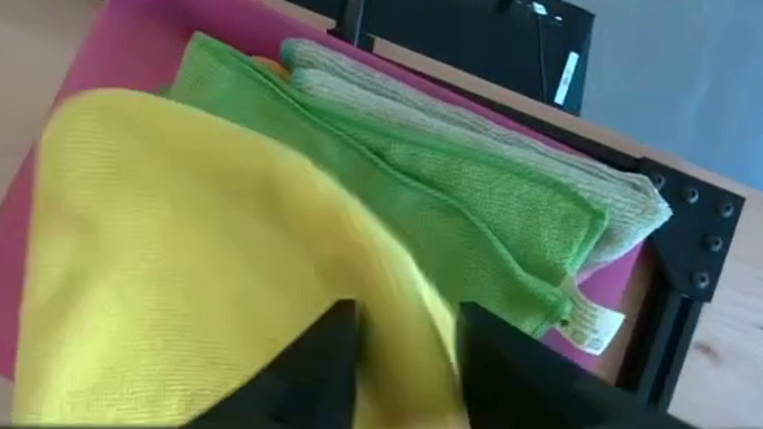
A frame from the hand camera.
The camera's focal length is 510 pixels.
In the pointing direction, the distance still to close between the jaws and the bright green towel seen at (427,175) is 10 centimetres.
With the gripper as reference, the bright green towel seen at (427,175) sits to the right.
